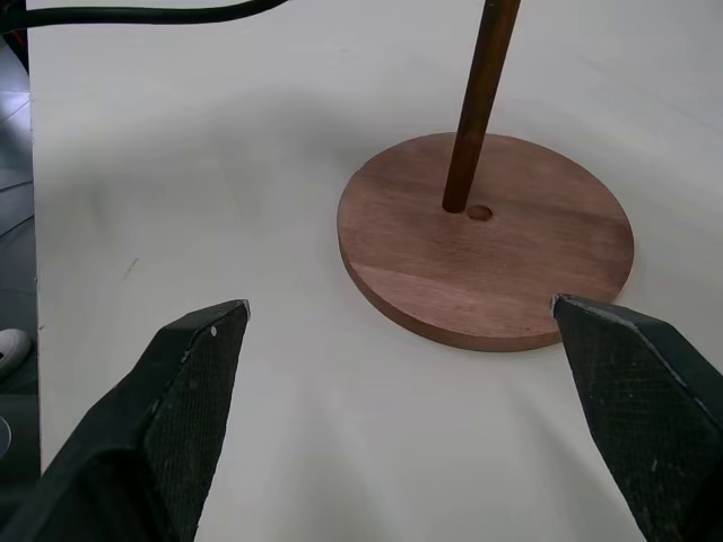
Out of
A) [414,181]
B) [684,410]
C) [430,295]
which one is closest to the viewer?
[684,410]

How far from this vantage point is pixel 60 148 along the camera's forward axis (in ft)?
0.92

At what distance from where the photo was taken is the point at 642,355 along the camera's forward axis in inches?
2.79

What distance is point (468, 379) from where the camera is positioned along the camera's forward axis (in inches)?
6.82

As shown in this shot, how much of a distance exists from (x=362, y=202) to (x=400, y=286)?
0.06 metres

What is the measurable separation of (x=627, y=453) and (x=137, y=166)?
0.914ft

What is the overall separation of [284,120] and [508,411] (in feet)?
0.73

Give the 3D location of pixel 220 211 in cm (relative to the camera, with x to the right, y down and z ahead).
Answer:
(-7.3, -3.1, 23.8)

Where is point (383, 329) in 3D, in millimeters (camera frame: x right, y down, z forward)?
(11, 25, 189)

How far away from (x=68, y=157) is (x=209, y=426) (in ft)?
0.89

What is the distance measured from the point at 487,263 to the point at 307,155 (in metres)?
0.13

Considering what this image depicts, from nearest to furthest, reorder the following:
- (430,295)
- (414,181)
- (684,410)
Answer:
(684,410)
(430,295)
(414,181)

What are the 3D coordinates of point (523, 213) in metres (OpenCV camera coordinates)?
(0.082, -0.027, 0.218)

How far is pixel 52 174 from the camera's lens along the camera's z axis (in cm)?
26.4

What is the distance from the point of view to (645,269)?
0.20 metres

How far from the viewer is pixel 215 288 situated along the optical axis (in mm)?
206

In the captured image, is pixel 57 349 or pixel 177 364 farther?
pixel 57 349

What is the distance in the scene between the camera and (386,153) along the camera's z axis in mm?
250

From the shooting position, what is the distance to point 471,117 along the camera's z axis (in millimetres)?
181

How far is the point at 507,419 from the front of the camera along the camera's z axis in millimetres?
160

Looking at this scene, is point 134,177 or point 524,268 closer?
point 524,268

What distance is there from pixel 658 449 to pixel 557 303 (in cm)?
3.9

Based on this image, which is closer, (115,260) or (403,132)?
(115,260)
